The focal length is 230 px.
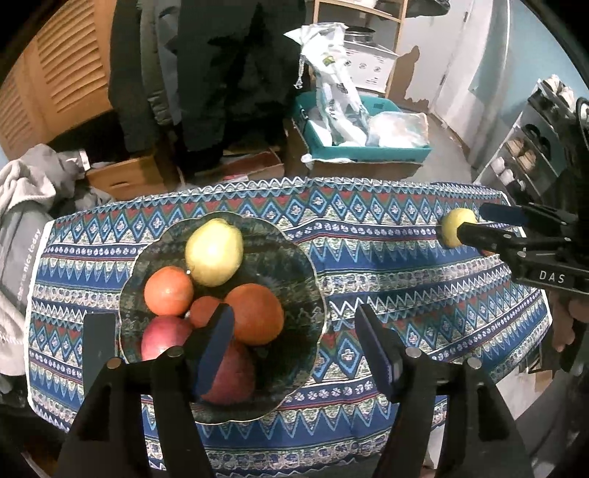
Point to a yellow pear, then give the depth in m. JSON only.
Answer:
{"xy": [214, 252], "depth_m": 0.236}

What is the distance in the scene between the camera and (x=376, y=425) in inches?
7.09

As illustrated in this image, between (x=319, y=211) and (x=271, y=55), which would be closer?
(x=319, y=211)

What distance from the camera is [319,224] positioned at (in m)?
0.29

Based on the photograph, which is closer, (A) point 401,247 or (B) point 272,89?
(A) point 401,247

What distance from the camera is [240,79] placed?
433 millimetres

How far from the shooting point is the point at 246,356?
19.5 cm

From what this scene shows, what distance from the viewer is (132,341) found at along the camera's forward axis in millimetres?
198

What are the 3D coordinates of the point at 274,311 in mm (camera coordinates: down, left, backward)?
(64, 19, -218)

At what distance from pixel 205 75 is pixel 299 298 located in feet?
1.43

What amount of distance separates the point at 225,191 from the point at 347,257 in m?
0.21

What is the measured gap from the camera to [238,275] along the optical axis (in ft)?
0.92

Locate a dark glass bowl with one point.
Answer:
(298, 294)

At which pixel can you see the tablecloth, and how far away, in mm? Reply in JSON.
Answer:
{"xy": [368, 243], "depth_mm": 312}

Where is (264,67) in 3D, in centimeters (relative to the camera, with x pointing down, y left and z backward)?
(-42.9, 6.7, -40.6)

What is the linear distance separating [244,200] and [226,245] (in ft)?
0.35

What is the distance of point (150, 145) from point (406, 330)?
0.65 metres

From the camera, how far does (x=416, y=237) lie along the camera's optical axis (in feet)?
1.11

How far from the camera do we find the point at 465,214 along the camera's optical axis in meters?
0.30

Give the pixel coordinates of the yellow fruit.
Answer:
[455, 228]

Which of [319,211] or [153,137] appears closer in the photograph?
[319,211]
